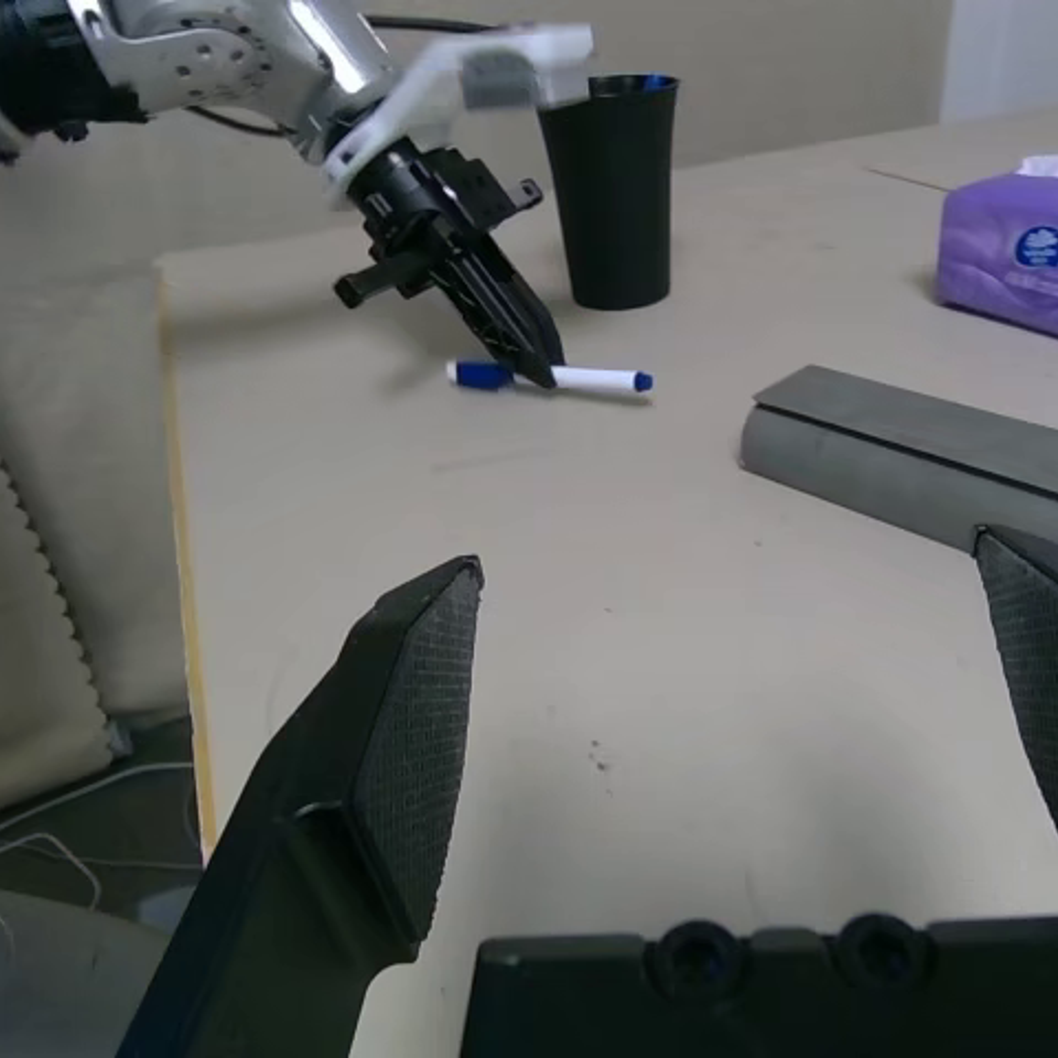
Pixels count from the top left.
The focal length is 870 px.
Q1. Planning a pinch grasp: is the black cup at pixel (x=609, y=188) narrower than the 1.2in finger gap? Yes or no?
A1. no

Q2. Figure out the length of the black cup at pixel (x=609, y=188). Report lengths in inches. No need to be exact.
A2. 5in

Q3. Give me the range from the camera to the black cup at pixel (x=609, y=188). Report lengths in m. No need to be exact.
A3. 0.47m

